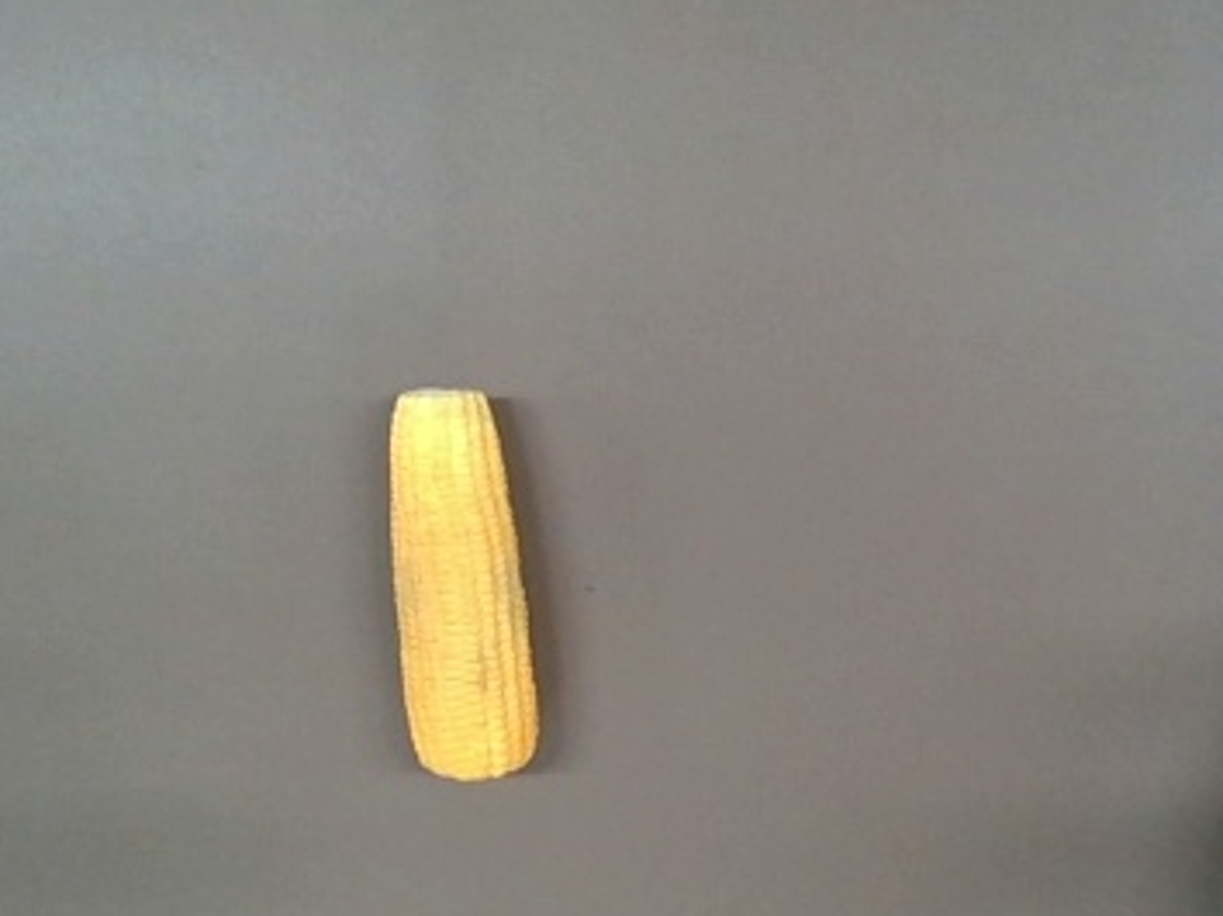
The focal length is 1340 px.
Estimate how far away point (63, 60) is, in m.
0.519
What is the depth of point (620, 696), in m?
0.559
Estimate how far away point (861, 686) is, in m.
0.556
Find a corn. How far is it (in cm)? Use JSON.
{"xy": [461, 589], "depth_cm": 50.8}
